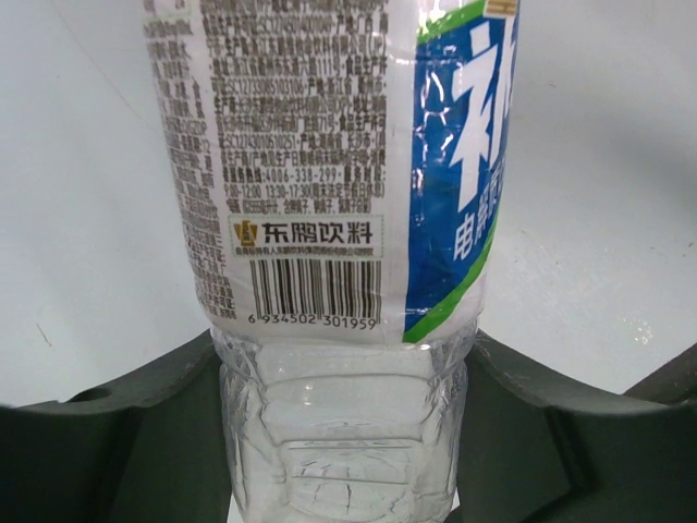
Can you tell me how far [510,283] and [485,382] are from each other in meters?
0.25

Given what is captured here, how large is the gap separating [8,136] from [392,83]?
508 millimetres

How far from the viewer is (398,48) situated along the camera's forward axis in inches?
2.53

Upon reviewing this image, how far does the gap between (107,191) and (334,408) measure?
38.7 centimetres

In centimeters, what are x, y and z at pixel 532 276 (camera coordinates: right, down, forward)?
(13.7, 0.9, 32.4)

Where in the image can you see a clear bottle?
(327, 163)

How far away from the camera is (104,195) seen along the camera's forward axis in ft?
1.30

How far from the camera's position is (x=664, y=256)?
0.31 meters

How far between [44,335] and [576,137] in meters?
0.50

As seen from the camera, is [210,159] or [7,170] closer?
[210,159]

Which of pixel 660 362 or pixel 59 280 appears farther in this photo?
pixel 59 280

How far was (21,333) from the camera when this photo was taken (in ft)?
1.32

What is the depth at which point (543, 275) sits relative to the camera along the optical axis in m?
0.32

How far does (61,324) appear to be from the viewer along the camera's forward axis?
394 mm

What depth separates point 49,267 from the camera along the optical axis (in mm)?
401

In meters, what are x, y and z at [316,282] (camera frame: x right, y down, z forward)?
(-0.007, 0.003, 0.082)

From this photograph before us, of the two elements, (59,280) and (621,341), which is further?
(59,280)

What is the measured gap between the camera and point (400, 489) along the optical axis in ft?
0.35
